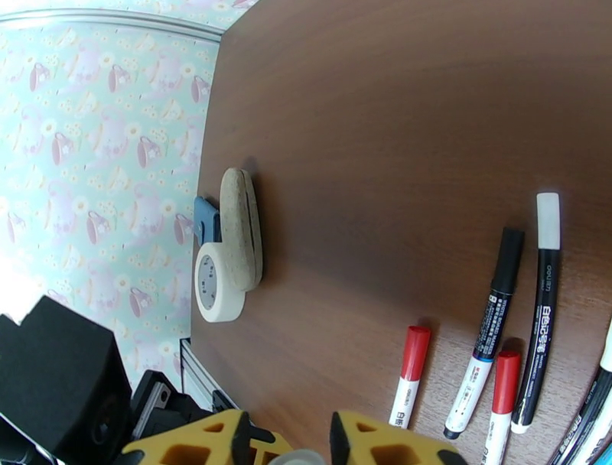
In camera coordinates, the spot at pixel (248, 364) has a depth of 43.7 centimetres.
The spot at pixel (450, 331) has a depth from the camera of 20.1 centimetres.
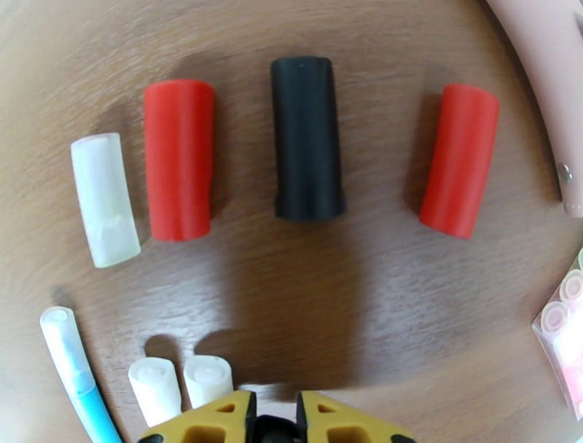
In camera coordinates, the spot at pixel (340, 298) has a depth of 9.0 centimetres.
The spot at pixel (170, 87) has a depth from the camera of 6.1 centimetres.
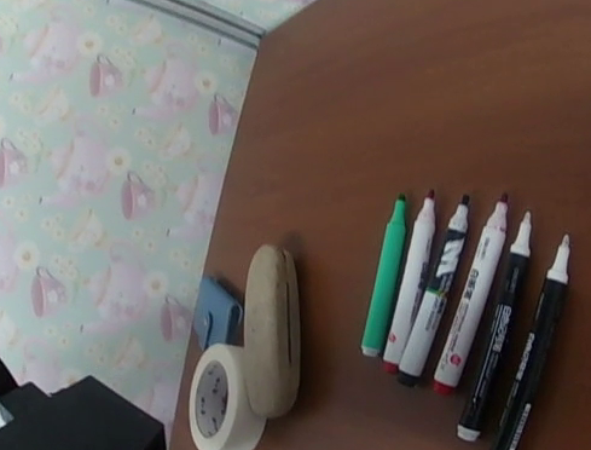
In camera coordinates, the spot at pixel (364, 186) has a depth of 44.0 centimetres.
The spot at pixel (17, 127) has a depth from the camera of 62.2 centimetres.
